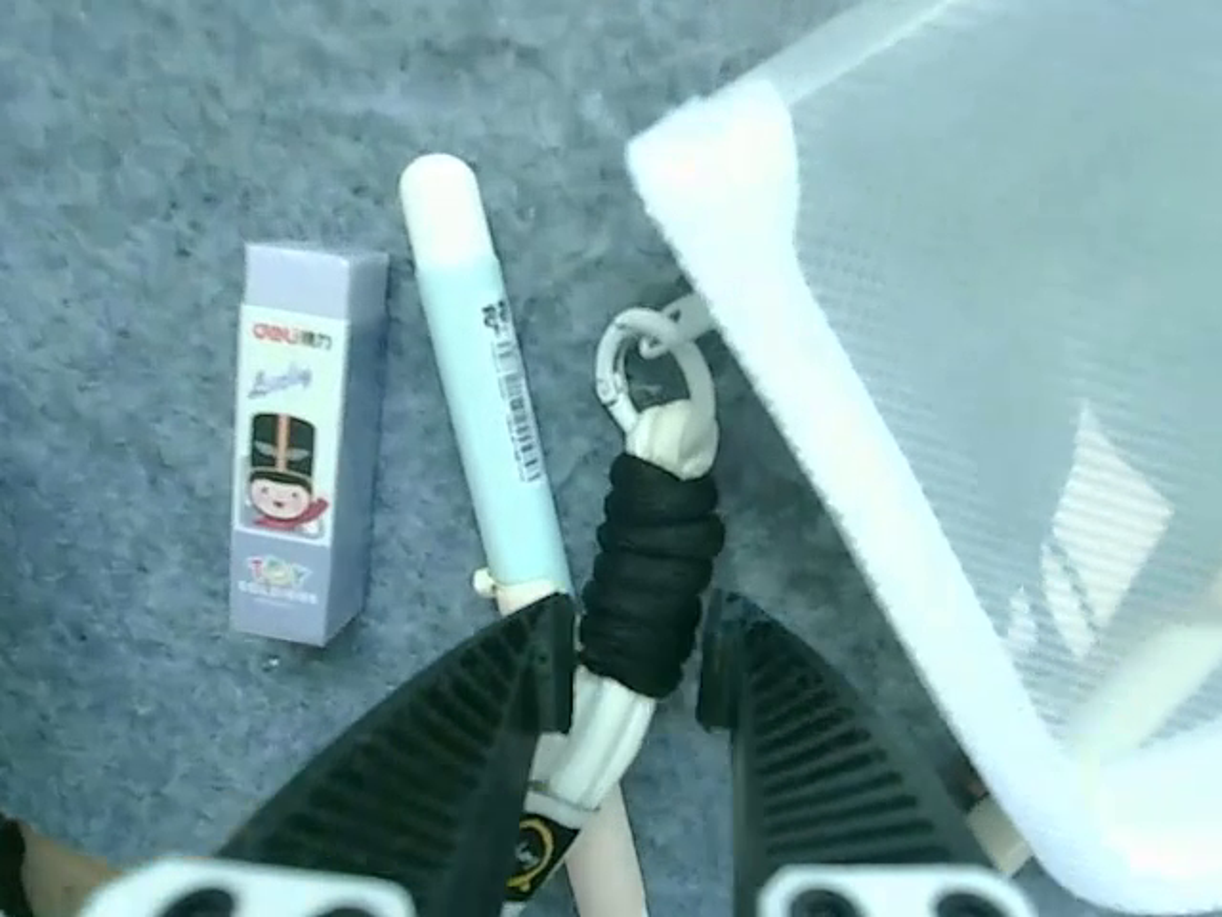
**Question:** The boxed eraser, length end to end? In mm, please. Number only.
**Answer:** 59

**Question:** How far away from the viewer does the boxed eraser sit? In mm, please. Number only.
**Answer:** 120

